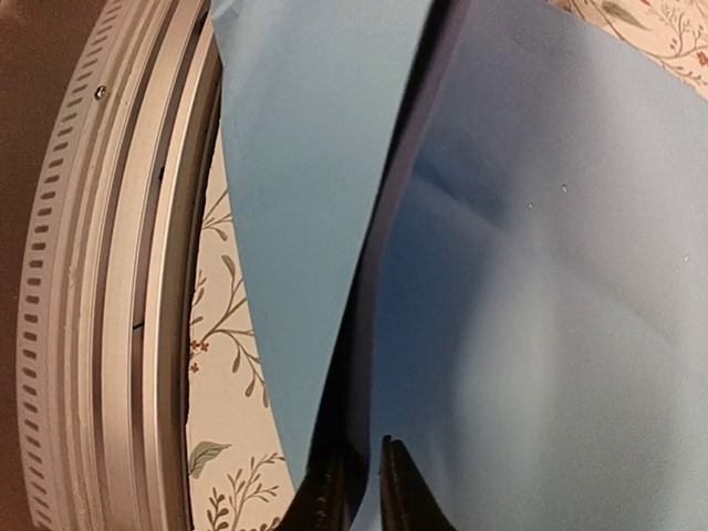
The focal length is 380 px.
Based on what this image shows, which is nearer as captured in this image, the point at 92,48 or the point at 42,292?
the point at 42,292

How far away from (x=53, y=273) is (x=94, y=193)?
0.054 metres

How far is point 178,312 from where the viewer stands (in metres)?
0.154

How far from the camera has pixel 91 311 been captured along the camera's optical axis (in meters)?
0.160

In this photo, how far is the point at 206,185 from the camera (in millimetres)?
163

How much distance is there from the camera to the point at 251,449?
136 mm

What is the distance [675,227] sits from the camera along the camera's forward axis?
120 mm

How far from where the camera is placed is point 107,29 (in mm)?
199

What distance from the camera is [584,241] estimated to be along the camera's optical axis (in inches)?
5.00

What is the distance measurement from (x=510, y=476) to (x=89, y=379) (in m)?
0.199

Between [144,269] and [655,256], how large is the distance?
22.5 cm

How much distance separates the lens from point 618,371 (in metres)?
0.117

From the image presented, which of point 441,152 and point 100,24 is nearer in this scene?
point 441,152

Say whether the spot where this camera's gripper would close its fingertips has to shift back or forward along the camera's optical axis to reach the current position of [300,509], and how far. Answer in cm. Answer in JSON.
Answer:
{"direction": "back", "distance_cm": 3.6}

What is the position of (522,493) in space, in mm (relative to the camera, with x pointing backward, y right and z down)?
(-116, 64, 88)

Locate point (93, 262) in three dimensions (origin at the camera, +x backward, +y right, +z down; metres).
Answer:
(-0.164, -0.136, -0.001)

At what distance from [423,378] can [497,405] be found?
0.030 meters

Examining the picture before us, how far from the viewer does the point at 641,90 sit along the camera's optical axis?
131 mm

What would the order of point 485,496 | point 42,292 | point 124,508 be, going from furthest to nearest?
point 42,292
point 124,508
point 485,496

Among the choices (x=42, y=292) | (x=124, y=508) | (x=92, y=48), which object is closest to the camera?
(x=124, y=508)

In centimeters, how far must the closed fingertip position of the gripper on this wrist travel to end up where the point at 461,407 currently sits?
4.9

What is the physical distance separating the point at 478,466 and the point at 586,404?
0.155 feet

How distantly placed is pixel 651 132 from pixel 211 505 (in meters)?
0.258

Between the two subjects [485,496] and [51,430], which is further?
[51,430]

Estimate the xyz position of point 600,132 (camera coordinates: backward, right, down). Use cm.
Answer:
(-13.2, 10.5, -5.7)

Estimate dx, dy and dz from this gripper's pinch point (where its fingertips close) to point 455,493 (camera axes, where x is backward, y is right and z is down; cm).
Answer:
(-2.7, 3.6, 3.4)

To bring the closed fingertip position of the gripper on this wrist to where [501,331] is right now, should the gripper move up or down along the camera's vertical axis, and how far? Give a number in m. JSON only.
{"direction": "up", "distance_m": 0.028}
